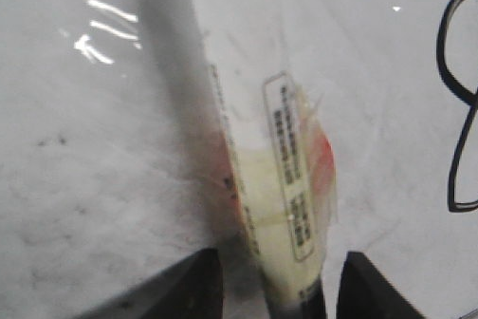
- does the marker @ (261, 131) fall within 1.9 cm of gripper tips
Yes or no?
- no
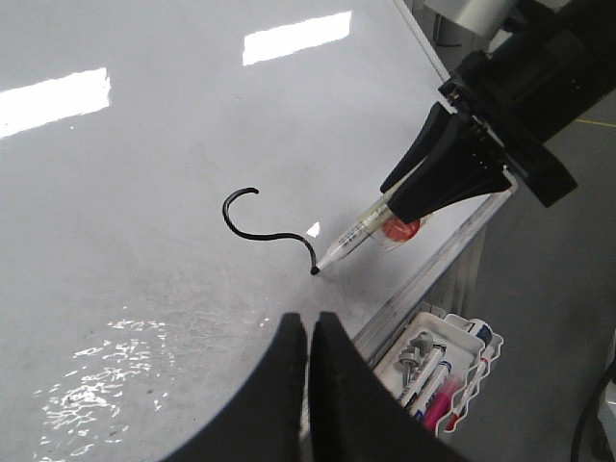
- does the stroke @ (252, 234) fall within 50 cm of gripper tips
Yes or no?
- yes
